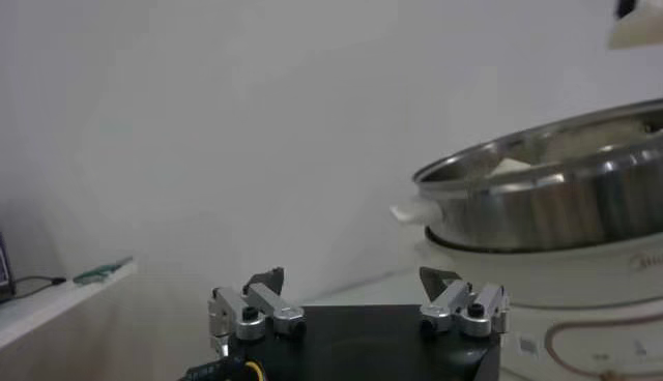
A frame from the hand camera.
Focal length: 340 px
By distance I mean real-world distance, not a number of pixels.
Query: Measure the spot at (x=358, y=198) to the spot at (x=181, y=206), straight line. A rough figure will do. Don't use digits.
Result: thirty-seven centimetres
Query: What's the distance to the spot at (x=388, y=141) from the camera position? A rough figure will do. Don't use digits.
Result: sixty-eight centimetres
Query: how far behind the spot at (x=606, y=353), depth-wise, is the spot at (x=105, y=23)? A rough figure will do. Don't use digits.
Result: forty centimetres
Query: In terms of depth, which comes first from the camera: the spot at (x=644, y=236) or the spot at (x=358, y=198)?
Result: the spot at (x=644, y=236)
